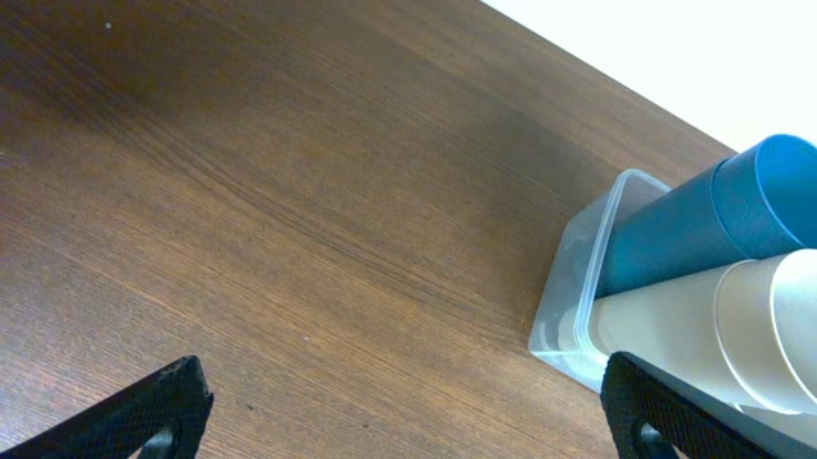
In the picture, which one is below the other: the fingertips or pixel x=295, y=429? Pixel x=295, y=429 appears below the fingertips in the picture.
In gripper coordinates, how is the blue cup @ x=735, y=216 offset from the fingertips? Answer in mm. The gripper should go 213 mm right, 37 mm down and 173 mm forward.
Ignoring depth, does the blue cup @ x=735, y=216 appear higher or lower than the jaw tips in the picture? In the picture, the blue cup @ x=735, y=216 appears higher than the jaw tips.
